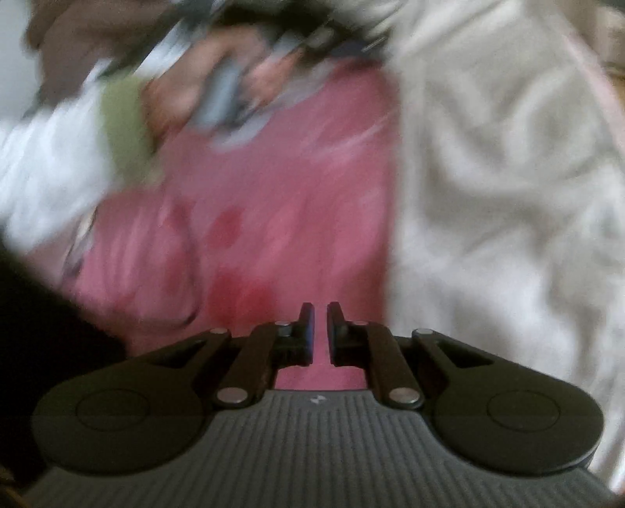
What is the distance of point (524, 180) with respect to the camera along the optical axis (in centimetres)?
18.0

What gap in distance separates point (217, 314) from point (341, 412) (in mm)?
202

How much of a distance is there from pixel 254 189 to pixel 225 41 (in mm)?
150

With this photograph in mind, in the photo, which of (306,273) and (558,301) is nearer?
(558,301)

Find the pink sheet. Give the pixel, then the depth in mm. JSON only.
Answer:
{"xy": [281, 219], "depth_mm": 250}

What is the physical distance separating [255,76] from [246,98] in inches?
0.86

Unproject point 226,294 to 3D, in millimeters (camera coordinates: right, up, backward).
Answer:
(-78, -34, -238)

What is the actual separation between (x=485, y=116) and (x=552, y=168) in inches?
3.21

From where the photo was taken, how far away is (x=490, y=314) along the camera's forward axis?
0.517 ft

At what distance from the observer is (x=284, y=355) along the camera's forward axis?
0.094 meters

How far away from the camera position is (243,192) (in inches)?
11.41

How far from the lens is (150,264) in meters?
0.304

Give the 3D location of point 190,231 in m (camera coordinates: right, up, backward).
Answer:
(-0.140, 0.025, -0.297)

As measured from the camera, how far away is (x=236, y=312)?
0.227 meters

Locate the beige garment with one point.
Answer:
[504,188]

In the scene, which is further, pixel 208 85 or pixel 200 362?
pixel 208 85

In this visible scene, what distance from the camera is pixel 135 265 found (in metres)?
0.317

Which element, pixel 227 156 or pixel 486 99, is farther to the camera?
pixel 227 156

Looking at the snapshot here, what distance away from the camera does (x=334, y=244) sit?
22.2 cm
